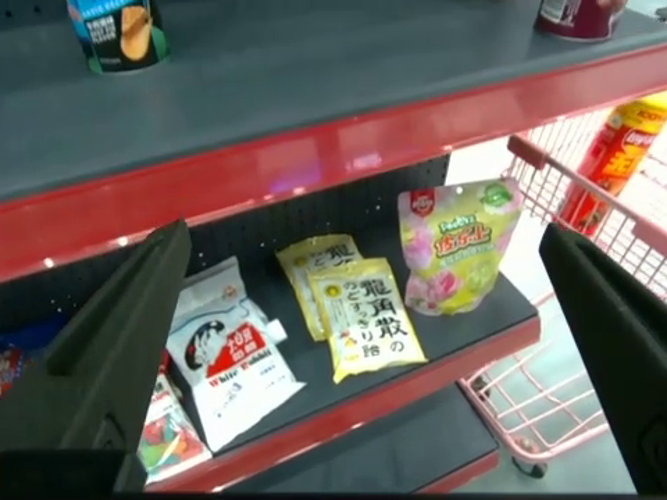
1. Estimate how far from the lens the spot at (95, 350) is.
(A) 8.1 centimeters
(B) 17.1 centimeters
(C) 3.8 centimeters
(A)
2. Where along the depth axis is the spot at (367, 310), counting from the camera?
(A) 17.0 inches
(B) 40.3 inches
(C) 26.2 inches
(C)
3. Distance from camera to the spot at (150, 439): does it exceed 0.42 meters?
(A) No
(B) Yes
(B)
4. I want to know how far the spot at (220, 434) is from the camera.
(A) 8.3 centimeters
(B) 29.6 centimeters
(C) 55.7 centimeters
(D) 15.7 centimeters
(C)
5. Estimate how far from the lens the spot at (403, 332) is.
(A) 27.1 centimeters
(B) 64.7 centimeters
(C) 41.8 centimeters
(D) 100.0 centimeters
(B)
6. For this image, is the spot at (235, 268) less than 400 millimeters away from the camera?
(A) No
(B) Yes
(A)
